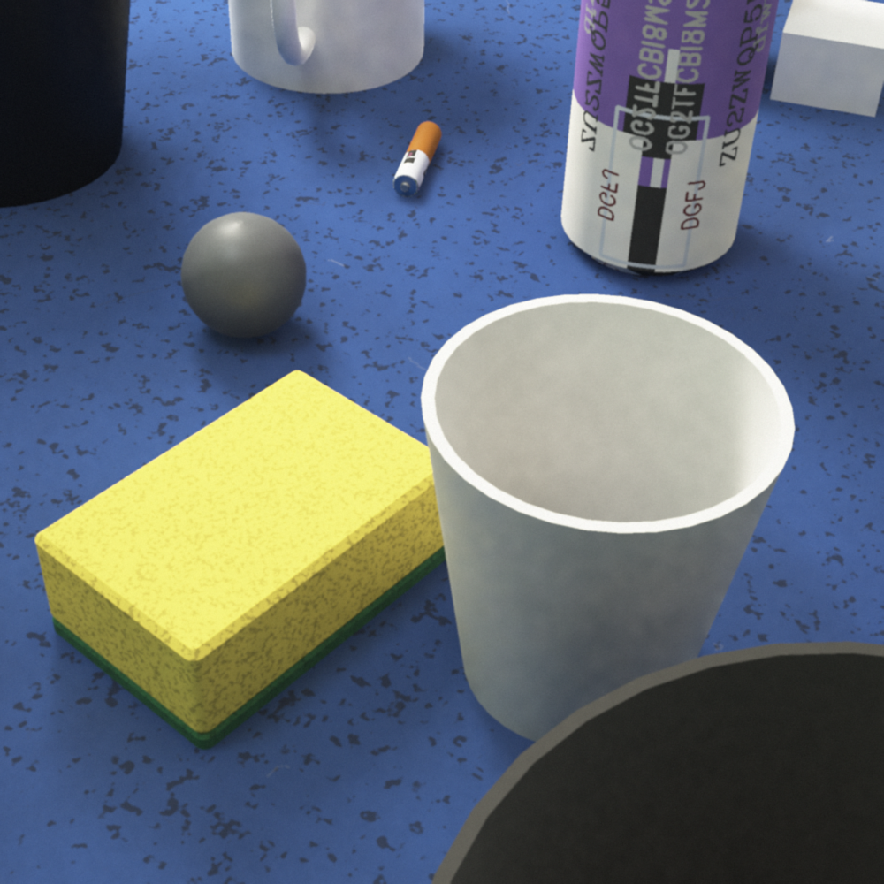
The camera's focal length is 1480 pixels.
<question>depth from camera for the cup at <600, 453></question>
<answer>The photo places the cup at <600, 453> at a depth of 40.3 cm.</answer>
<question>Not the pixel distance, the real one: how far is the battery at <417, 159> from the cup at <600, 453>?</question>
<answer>Measured point to point, the battery at <417, 159> and the cup at <600, 453> are 22.7 cm apart.</answer>
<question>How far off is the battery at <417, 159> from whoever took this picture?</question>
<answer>The distance between the lens and the battery at <417, 159> is 59.1 cm.</answer>
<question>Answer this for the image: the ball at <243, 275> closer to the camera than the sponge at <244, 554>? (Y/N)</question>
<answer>N</answer>
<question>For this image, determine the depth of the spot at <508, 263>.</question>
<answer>The spot at <508, 263> has a depth from the camera of 55.5 cm.</answer>
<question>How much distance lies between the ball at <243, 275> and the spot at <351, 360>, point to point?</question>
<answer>distance from the ball at <243, 275> to the spot at <351, 360> is roughly 4.9 cm</answer>
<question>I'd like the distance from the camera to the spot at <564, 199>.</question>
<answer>From the viewpoint of this photo, the spot at <564, 199> is 55.8 cm away.</answer>
